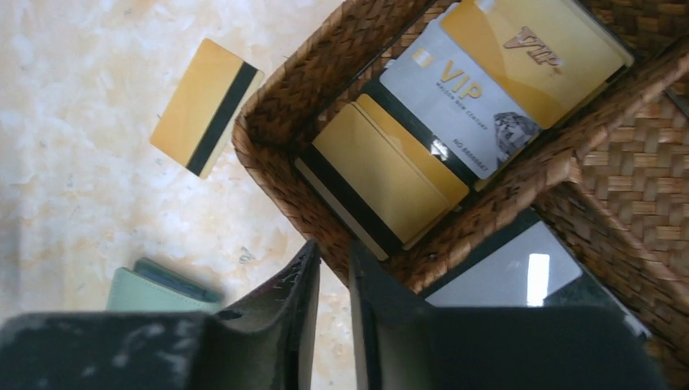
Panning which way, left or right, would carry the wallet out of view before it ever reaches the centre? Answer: Right
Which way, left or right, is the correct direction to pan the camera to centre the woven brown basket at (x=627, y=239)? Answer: Right
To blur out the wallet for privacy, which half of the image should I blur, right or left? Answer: Left
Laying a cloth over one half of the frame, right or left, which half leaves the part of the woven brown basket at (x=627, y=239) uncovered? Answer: Left
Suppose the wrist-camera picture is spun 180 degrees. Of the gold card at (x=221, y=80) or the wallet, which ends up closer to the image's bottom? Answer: The gold card
